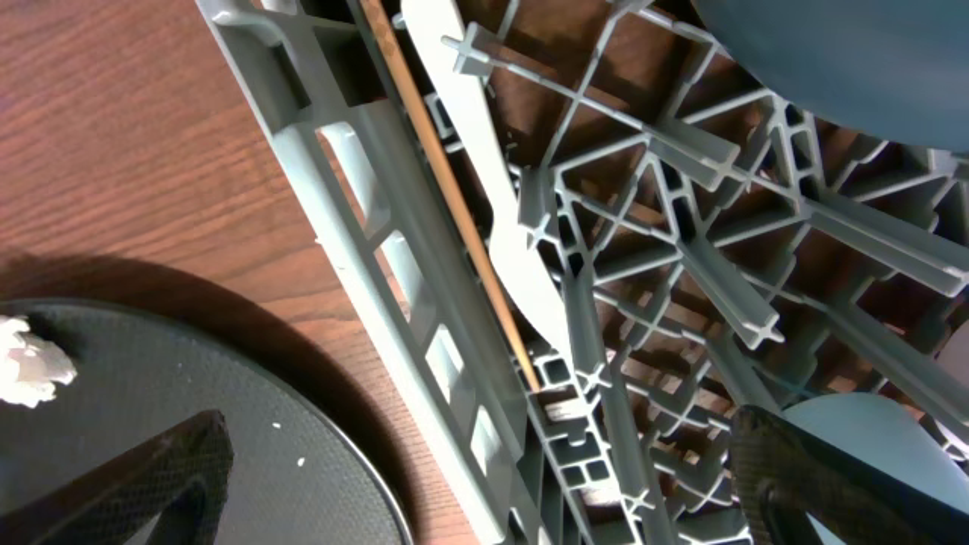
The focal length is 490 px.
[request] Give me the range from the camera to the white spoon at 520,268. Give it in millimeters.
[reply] 215 mm
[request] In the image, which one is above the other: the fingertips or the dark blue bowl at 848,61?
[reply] the dark blue bowl at 848,61
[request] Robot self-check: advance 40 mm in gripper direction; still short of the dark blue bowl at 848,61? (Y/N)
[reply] Y
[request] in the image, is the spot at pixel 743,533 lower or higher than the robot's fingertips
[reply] lower
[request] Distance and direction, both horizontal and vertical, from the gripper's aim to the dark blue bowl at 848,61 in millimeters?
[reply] 94 mm right and 68 mm up
